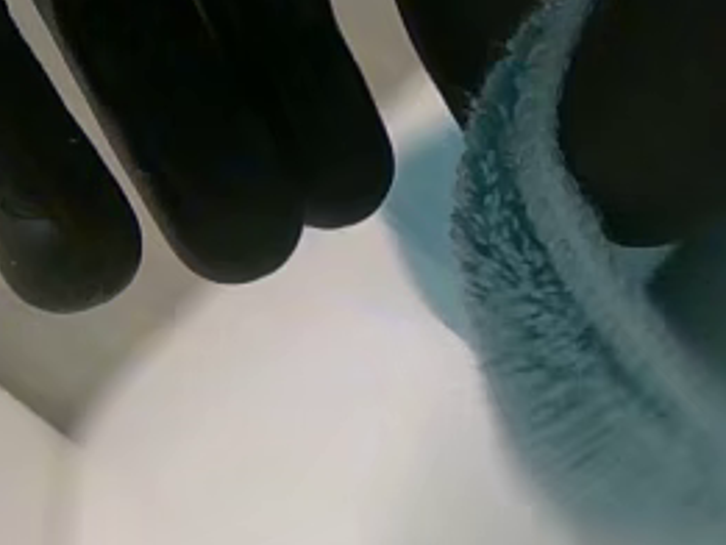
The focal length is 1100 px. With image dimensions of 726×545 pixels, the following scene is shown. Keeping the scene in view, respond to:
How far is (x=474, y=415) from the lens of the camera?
41.0cm

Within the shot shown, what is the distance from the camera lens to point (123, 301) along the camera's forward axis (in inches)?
26.47

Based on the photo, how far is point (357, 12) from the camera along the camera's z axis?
0.649 m

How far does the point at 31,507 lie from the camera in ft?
1.887

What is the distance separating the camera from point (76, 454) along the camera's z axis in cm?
60.1

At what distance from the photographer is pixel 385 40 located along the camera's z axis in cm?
65.8

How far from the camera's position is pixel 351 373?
0.477m

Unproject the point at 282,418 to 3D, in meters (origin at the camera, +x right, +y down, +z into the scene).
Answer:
(-0.036, 0.066, 0.489)

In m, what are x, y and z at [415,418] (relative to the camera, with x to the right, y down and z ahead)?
(0.021, 0.058, 0.429)

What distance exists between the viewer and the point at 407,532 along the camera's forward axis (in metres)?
0.392

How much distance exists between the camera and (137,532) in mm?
502

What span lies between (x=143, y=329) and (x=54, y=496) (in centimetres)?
12.1

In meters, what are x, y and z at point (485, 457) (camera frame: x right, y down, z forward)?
(0.044, 0.066, 0.391)
